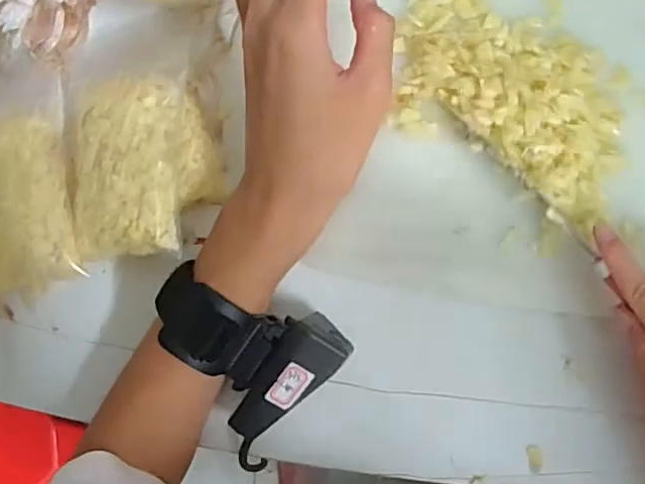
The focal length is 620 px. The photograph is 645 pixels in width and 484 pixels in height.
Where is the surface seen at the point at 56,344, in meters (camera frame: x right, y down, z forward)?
(-0.163, 0.060, 0.351)

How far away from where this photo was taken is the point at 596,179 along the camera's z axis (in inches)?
12.25

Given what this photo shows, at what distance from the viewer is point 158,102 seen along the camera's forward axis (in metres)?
0.307

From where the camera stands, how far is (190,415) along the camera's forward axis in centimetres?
30.6

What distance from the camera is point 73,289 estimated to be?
34.5cm

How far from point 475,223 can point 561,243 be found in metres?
0.049

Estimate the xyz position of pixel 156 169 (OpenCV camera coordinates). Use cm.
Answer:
(-8.3, -3.7, 29.9)

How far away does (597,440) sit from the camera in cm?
31.5

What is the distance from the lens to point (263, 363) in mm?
297

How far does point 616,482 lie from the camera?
1.032 feet

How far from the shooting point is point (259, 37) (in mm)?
246

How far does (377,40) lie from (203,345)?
0.157 m

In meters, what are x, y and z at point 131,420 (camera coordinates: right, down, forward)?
(-0.099, 0.090, 0.296)

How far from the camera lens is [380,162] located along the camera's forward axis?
32.5 cm
